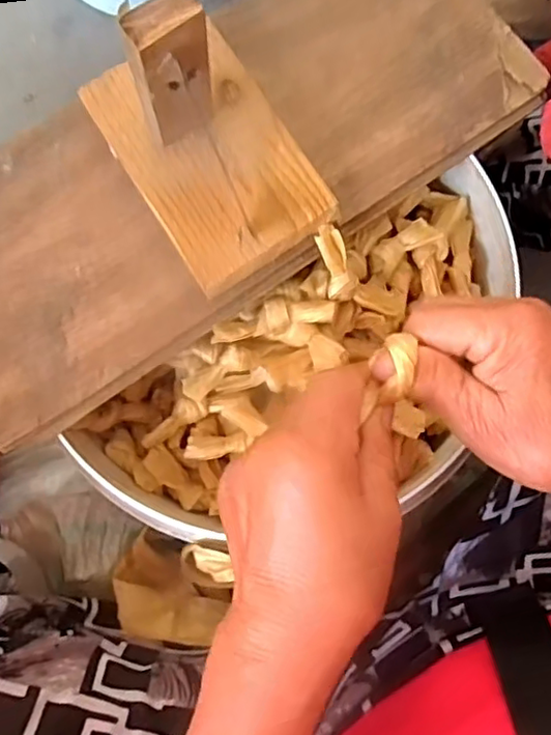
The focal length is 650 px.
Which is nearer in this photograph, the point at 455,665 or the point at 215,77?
the point at 455,665

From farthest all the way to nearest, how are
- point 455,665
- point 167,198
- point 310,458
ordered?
point 167,198 > point 455,665 > point 310,458

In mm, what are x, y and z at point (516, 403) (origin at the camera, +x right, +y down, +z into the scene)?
(99, 15, 265)

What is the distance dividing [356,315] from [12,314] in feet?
0.665

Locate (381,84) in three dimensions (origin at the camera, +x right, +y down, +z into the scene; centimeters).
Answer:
(6.5, -17.2, 39.0)

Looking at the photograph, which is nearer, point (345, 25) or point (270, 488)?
point (270, 488)

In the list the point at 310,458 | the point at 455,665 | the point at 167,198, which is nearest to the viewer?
the point at 310,458

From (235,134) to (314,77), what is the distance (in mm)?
72

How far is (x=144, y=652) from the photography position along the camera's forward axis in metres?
0.398

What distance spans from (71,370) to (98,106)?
15.3 centimetres

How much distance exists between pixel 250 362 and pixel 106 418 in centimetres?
10.3

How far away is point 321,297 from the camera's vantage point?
38.7cm

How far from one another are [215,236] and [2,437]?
16.0 centimetres

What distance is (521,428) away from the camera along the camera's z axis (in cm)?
26.6

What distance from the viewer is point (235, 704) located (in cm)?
24.7

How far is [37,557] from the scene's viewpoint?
49.2 cm

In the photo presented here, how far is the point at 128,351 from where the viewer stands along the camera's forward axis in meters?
0.366

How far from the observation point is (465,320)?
0.278 meters

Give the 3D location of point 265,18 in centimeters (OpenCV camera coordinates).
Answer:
(-0.6, -21.6, 39.5)

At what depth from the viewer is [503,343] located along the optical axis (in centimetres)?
26.7

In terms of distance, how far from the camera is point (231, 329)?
1.242ft

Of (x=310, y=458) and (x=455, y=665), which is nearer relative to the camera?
(x=310, y=458)

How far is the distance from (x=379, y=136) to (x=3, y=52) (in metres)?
0.592
